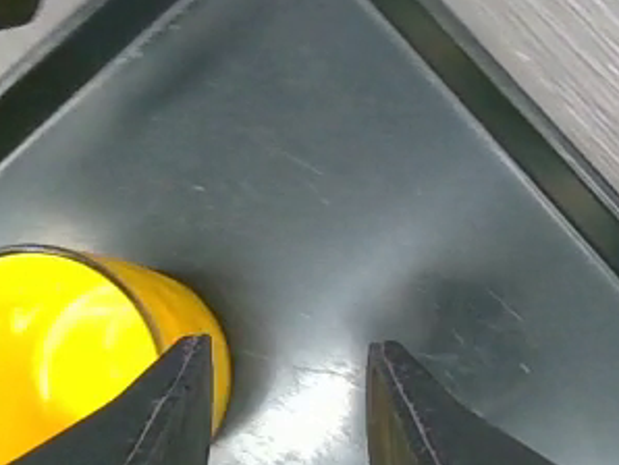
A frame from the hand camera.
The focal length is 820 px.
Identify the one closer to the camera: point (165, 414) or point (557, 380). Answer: Looks like point (165, 414).
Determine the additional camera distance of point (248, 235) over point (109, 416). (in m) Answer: About 0.219 m.
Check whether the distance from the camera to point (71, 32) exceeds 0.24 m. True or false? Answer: true
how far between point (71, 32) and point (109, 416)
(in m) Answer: My estimate is 0.247 m.
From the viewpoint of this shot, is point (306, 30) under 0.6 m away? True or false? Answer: true
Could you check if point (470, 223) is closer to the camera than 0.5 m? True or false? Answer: true
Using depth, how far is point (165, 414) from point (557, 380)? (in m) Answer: They're about 0.225 m apart.
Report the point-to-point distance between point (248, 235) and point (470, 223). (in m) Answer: Looks like 0.085 m.
